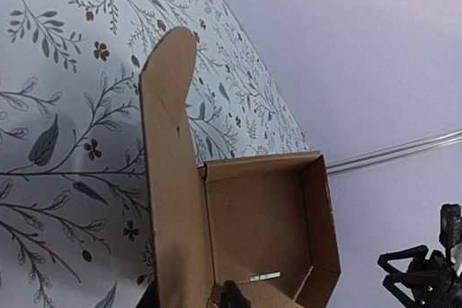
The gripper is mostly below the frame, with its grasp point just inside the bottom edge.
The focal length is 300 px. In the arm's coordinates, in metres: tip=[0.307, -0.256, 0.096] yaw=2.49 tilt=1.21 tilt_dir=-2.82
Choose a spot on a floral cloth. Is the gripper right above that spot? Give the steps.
Floral cloth: pixel (38, 24)
Spot straight below the gripper: (47, 277)
Offset right in the picture ~ -0.043 m
Offset up in the picture ~ 0.151 m
Picture right, in the arm's axes = (cos(yaw), sin(yaw)) = (cos(2.49), sin(2.49)) = (-0.795, 0.606)
Picture up, in the arm's axes = (-sin(yaw), cos(yaw)) = (-0.606, -0.795)
Move = offset right * picture right + offset up * picture up = -0.043 * (-0.795, 0.606) + 0.151 * (-0.606, -0.795) = (-0.057, -0.146) m
Goal = tip + move = (0.307, -0.256) + (-0.057, -0.146) = (0.250, -0.402) m
Distance to move = sqrt((-0.057)**2 + (-0.146)**2) = 0.157 m
Lined up (within 0.02 m)? 0.157 >= 0.02, so no
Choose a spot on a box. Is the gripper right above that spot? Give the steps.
Box: pixel (246, 221)
Spot straight below the gripper: (47, 277)
Offset right in the picture ~ 0.185 m
Offset up in the picture ~ 0.061 m
Picture right, in the arm's axes = (cos(yaw), sin(yaw)) = (cos(2.49), sin(2.49)) = (-0.795, 0.606)
Picture up, in the arm's axes = (-sin(yaw), cos(yaw)) = (-0.606, -0.795)
Move = offset right * picture right + offset up * picture up = 0.185 * (-0.795, 0.606) + 0.061 * (-0.606, -0.795) = (-0.184, 0.064) m
Goal = tip + move = (0.307, -0.256) + (-0.184, 0.064) = (0.123, -0.192) m
Distance to move = sqrt((-0.184)**2 + 0.064**2) = 0.195 m
Lined up (within 0.02 m)? 0.195 >= 0.02, so no
